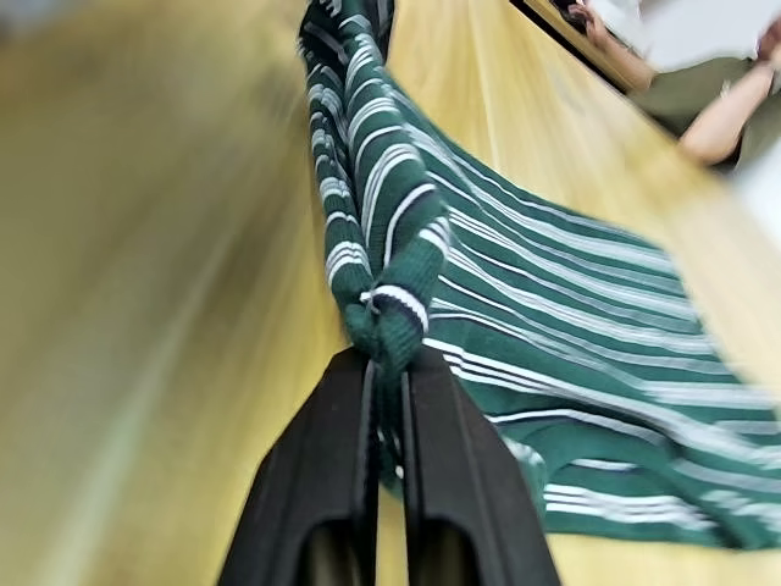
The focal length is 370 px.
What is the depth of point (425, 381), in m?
0.072
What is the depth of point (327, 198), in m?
0.156
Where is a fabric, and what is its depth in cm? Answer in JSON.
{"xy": [563, 320], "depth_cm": 21.4}
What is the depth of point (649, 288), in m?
0.295
